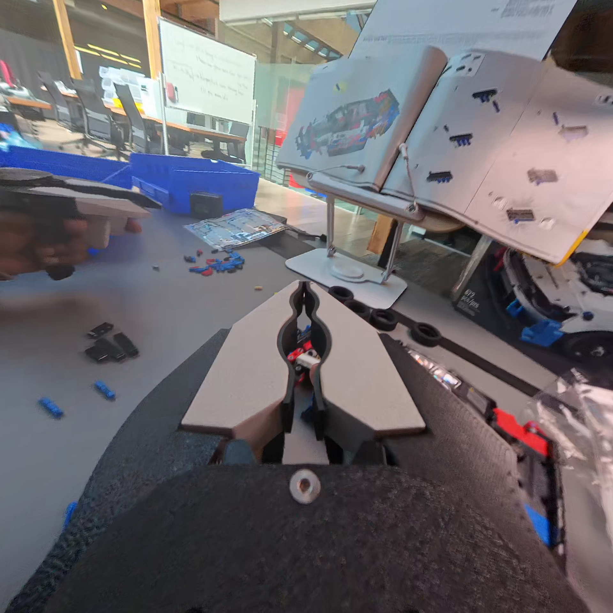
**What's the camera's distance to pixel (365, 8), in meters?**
about 3.296 metres

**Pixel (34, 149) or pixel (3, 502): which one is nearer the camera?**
pixel (3, 502)

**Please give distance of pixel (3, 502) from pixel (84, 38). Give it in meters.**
about 7.847 metres

